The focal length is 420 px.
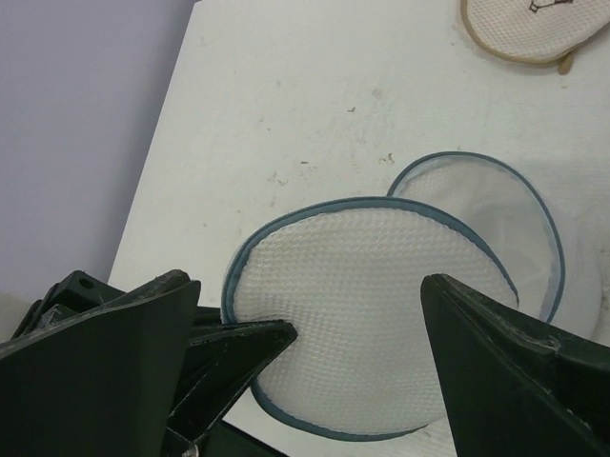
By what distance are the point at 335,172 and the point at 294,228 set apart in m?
0.330

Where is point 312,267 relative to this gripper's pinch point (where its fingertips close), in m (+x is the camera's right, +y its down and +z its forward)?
(0.003, 0.001, 0.060)

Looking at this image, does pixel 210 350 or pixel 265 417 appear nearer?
pixel 210 350

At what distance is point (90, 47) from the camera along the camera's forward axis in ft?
2.436

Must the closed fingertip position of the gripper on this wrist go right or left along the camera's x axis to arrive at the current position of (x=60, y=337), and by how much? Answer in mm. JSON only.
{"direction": "left", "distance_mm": 50}

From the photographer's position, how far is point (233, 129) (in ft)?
2.185

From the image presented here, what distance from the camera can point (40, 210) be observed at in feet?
2.325

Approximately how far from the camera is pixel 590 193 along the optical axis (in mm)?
351

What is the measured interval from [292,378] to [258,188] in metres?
0.389

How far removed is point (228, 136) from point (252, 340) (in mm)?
504

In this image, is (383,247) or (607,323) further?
(607,323)

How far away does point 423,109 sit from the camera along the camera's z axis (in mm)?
471

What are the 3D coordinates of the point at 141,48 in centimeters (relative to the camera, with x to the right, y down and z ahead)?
(-32.0, -35.5, 81.4)

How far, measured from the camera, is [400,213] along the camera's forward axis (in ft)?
0.641

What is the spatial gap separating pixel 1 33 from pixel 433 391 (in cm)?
78.4

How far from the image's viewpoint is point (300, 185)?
55.0 cm

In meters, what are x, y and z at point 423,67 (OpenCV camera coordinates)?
(0.141, -0.192, 0.486)

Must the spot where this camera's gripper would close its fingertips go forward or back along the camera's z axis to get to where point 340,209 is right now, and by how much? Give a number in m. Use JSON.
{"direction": "forward", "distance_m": 0.049}

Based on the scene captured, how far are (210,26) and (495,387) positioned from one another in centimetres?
85.1

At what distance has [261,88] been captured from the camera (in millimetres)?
652

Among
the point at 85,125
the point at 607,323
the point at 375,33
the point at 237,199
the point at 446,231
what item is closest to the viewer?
the point at 446,231

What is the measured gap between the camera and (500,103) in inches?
16.52

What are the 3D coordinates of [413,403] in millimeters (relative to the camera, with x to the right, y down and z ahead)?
(63, 102, 238)

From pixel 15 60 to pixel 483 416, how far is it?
81.5 centimetres

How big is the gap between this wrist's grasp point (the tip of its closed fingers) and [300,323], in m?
0.082

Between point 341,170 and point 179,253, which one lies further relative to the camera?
point 179,253

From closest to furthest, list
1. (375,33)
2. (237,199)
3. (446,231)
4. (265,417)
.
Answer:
(446,231) → (265,417) → (375,33) → (237,199)
